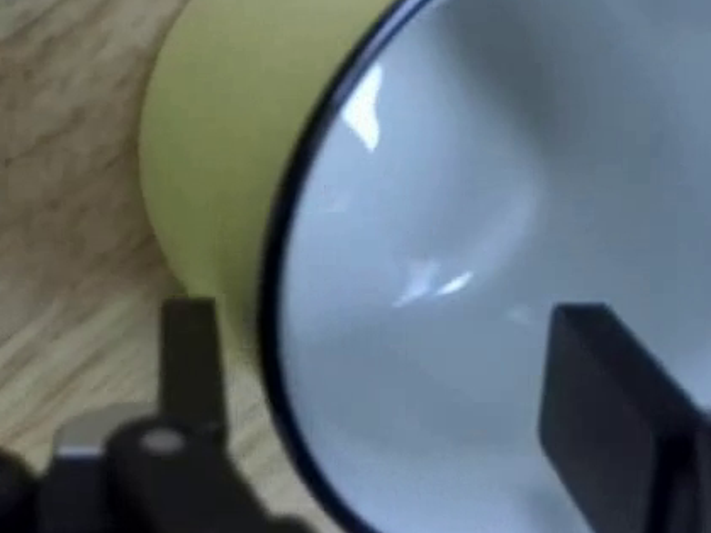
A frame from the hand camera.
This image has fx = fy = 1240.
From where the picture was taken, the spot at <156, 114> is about 21.3 centimeters away.
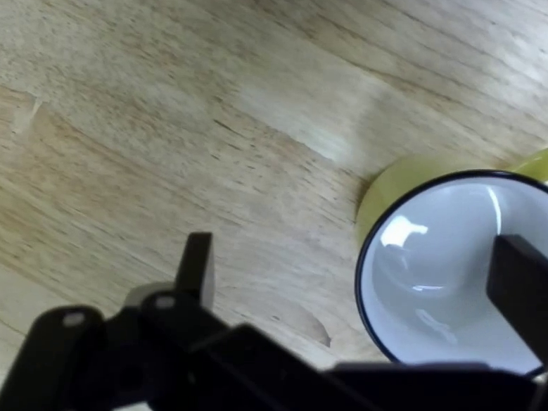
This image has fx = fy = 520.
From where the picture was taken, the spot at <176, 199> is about 30.6 centimeters away.
